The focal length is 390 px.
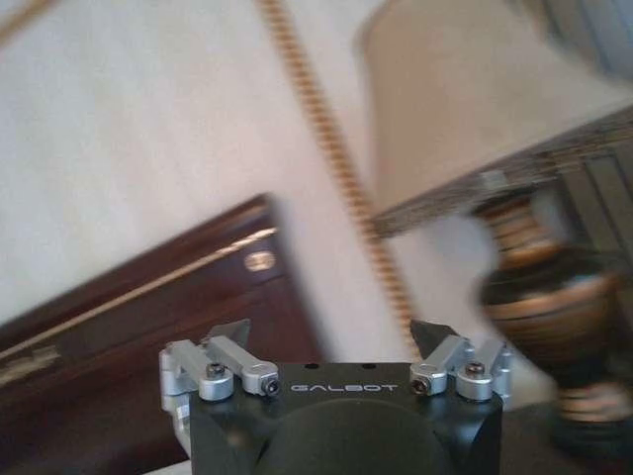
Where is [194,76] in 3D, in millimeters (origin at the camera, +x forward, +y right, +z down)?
(1020, -310, -434)

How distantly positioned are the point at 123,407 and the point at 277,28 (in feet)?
3.459

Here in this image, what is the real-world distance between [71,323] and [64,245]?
9.28 inches

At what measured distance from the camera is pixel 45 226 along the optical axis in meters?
1.152

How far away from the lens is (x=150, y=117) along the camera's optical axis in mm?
1055

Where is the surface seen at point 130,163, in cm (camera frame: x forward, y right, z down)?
(107.5, -50.6, -21.4)

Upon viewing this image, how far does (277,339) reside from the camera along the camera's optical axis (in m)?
0.941

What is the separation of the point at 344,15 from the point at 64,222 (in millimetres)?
966

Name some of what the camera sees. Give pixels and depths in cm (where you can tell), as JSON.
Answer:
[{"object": "pale-shaded lamp", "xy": [495, 129]}, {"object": "dark wooden headboard", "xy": [147, 317], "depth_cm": 100.6}]

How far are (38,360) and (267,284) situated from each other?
2.329 feet

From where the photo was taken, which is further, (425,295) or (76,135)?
(76,135)

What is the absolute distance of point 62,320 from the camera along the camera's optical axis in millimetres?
1052

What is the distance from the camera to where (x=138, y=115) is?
1.064m

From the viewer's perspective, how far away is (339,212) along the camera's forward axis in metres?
0.935

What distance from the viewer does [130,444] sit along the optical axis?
1.005 metres

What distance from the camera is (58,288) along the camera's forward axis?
1122mm

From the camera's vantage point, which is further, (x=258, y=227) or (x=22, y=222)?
(x=22, y=222)

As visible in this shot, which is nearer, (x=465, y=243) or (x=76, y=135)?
(x=465, y=243)
